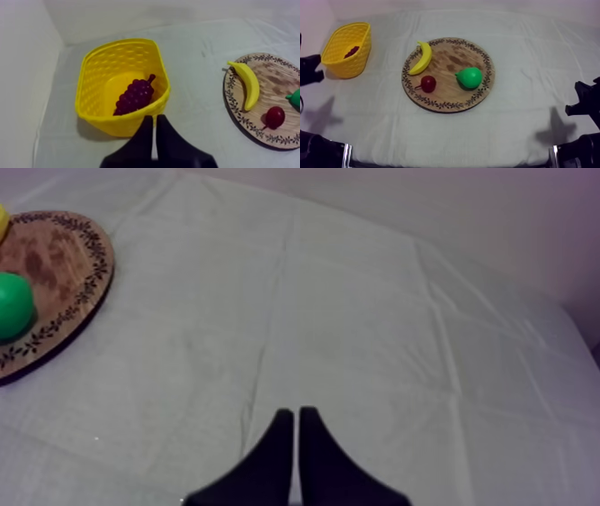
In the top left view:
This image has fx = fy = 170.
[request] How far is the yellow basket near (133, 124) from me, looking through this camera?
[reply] 314 millimeters
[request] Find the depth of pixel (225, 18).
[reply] 643 millimeters
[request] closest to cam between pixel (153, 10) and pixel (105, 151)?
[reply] Pixel (105, 151)
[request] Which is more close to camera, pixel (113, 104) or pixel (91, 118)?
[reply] Pixel (91, 118)
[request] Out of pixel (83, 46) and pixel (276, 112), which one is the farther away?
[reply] Pixel (83, 46)
